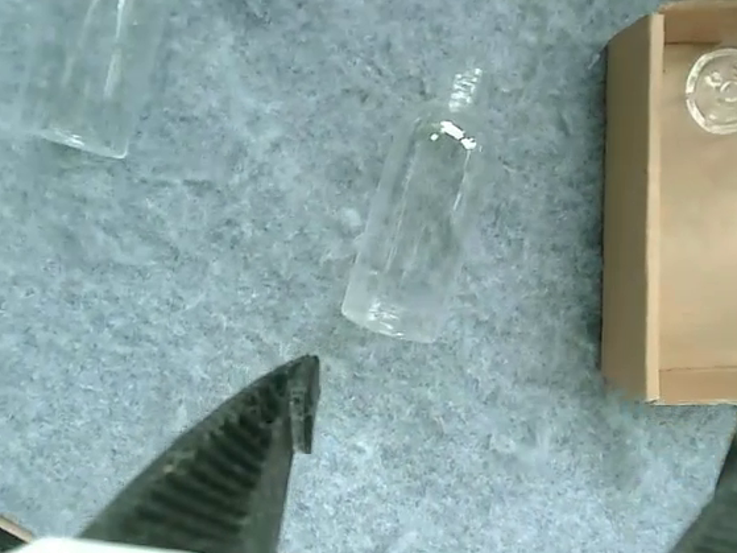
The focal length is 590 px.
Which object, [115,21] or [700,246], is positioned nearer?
[115,21]

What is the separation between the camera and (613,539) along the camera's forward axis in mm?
283

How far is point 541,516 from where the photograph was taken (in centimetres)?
28.0

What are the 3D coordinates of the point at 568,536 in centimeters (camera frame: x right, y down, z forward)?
(9.4, 12.2, 28.2)

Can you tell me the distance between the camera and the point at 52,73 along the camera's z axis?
24.8 cm

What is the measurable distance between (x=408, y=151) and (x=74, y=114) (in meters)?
0.142

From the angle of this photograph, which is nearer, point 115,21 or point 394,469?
point 115,21

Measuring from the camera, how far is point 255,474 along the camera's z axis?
0.093 meters

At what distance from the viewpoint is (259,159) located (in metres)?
0.255

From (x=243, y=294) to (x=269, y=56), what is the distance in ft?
0.339

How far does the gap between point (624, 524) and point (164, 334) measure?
23.0cm

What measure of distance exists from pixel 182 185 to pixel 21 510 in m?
0.163

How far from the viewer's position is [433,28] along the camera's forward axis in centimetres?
25.4

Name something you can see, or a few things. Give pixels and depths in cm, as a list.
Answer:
- cardboard box (632, 211): 23.8 cm

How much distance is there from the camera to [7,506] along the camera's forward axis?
26.9 centimetres

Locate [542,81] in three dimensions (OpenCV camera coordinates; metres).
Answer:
(0.076, -0.085, 0.258)

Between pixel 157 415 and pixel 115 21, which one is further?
pixel 157 415

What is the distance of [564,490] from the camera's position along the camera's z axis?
279 millimetres
